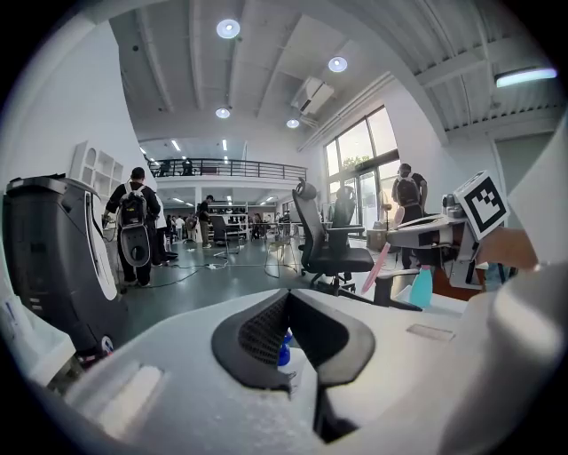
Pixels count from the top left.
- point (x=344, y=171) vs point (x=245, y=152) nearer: point (x=344, y=171)
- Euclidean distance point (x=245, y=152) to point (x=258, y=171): 1.14 m
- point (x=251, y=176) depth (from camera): 5.75 m
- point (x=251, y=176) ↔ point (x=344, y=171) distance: 3.98 m
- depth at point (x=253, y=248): 3.82 m
